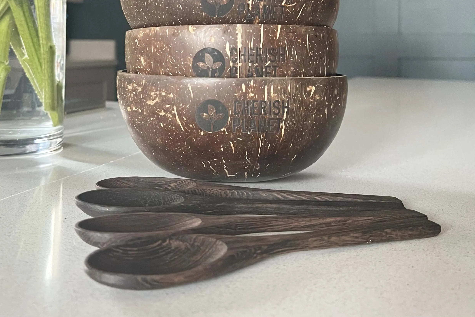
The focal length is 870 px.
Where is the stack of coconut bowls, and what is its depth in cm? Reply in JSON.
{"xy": [231, 31], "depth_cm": 51.4}
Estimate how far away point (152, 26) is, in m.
0.549
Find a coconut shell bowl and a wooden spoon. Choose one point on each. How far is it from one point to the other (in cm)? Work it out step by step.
Coconut shell bowl: pixel (231, 122), depth ≈ 51.3 cm
Wooden spoon: pixel (225, 253), depth ≈ 40.2 cm
Gap across the image ≈ 5.0 cm
Depth gap = 51.3 - 40.2 = 11.1 cm
Distance = √(gap across the image² + depth gap²) = √(5.0² + 11.1²) = 12.2 cm
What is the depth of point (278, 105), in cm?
51.5
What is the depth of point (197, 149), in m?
0.523
